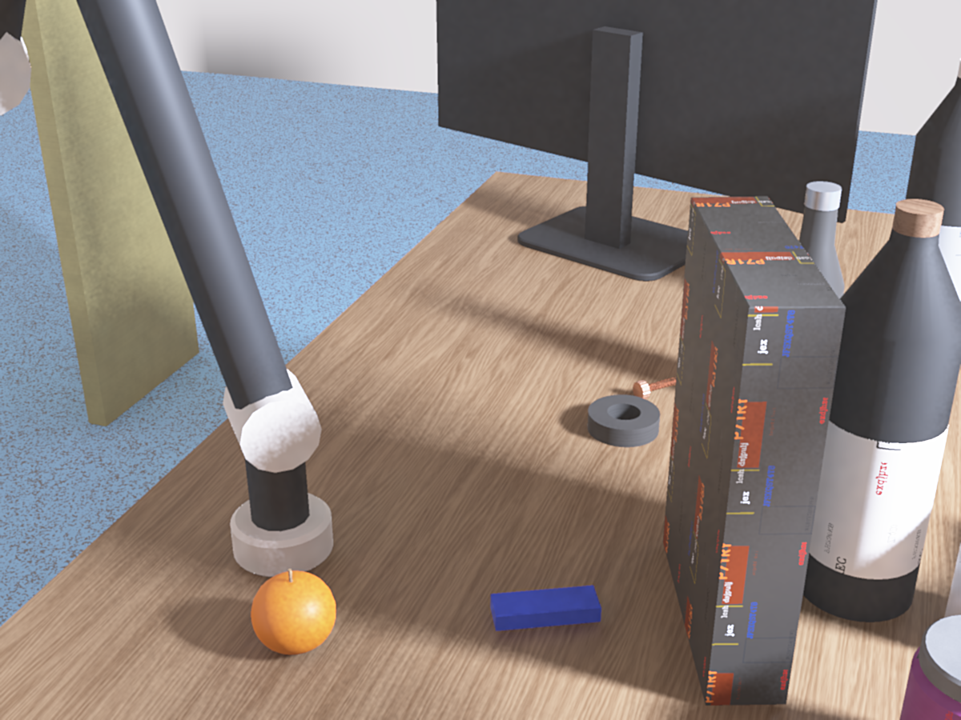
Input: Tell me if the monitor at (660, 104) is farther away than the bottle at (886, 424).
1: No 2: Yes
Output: 2
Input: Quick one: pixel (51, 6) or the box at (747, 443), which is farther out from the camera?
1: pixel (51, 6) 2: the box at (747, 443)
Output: 1
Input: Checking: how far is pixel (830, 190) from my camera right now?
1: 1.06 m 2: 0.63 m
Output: 1
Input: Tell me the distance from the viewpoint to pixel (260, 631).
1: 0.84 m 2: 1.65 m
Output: 1
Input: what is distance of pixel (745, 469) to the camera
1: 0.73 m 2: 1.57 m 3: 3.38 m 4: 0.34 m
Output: 1
